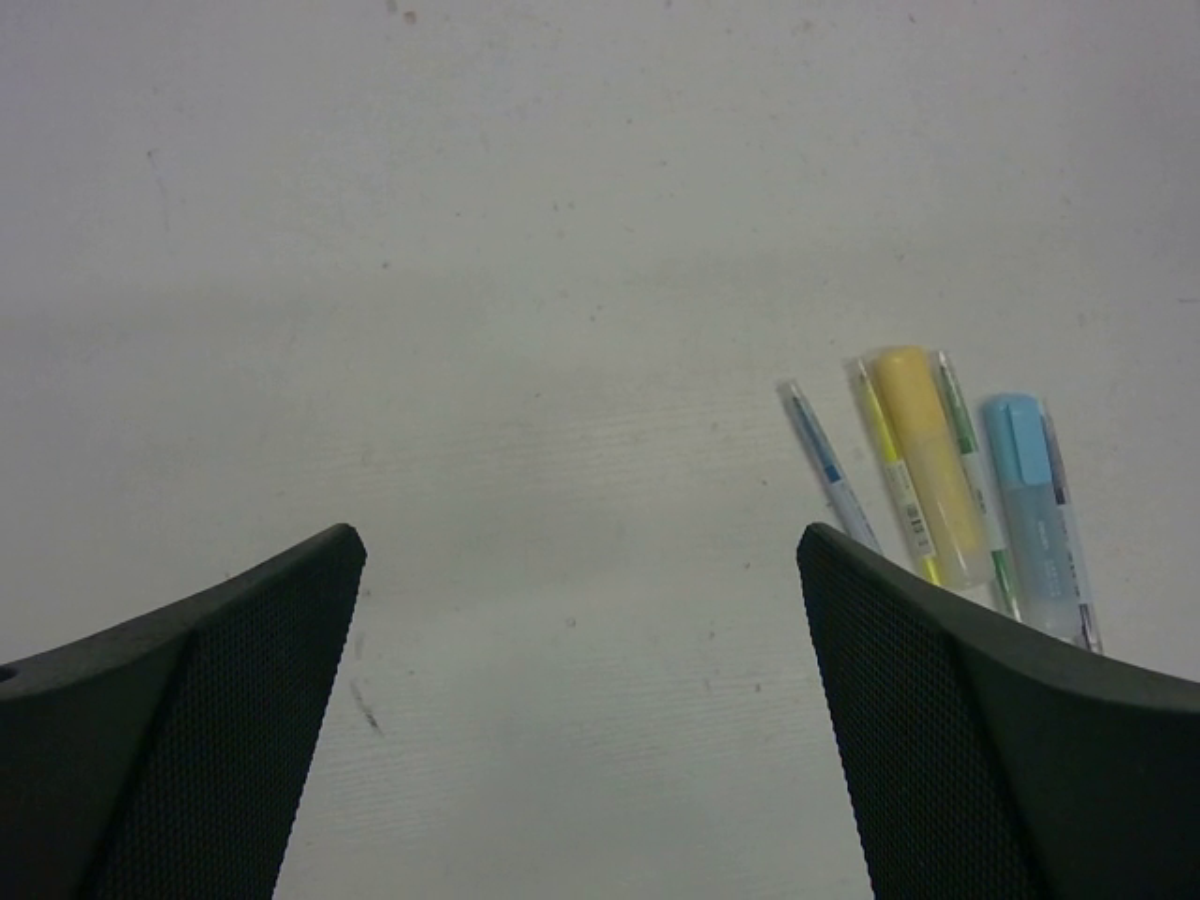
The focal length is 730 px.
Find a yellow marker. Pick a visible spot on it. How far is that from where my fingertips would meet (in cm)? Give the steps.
Where the fingertips would meet: at (571, 576), depth ≈ 14.8 cm
Yellow marker: at (902, 366), depth ≈ 34.6 cm
Forward = object depth - fingertip depth = 34.6 - 14.8 = 19.8 cm
Right of the fingertips ≈ 14.6 cm
Down from the fingertips ≈ -6.7 cm
Distance = sqrt(forward^2 + right^2 + down^2) = sqrt(19.8^2 + 14.6^2 + (-6.7)^2) = 25.5 cm
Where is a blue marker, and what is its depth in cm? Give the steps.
Pixel: (1009, 413)
Edges: (1008, 525), (1060, 514)
Size in pixels = sqrt((1060 - 1008)^2 + (525 - 514)^2) = 53 px
Real size ≈ 2.5 cm
Distance = focal length * real size / size in pixels = 730 * 2.5 / 53 = 34.4 cm
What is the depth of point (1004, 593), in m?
0.351
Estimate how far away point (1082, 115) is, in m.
0.392
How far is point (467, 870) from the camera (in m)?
0.314
